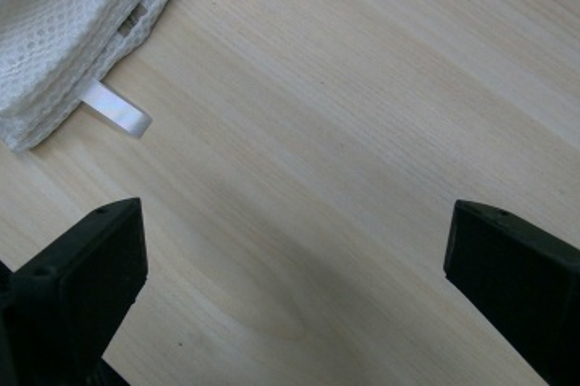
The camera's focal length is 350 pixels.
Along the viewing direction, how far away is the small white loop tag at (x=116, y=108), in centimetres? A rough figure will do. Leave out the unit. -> 15
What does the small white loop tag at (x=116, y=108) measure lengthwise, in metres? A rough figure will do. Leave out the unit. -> 0.03
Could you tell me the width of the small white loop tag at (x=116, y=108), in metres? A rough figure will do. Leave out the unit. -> 0.01
